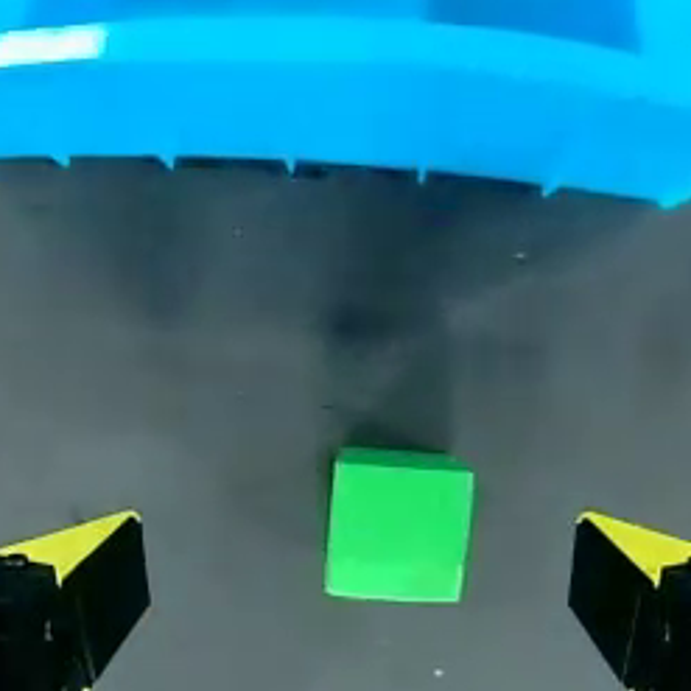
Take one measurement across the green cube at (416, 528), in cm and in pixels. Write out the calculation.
Physical span ≈ 3.0 cm
Opposite edges: (327, 521), (472, 533)
Span in pixels = √((472 − 327)² + (533 − 521)²) = 145 px
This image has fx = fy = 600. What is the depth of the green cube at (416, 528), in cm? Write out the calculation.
Depth = focal length × physical span / span in pixels = 600 × 3.0 / 145 = 12.4 cm
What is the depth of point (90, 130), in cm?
12.9
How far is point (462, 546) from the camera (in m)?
0.12
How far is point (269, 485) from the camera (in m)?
0.15
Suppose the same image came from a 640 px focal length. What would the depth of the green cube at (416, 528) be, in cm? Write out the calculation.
Depth = focal length × physical span / span in pixels = 640 × 3.0 / 145 = 13.2 cm
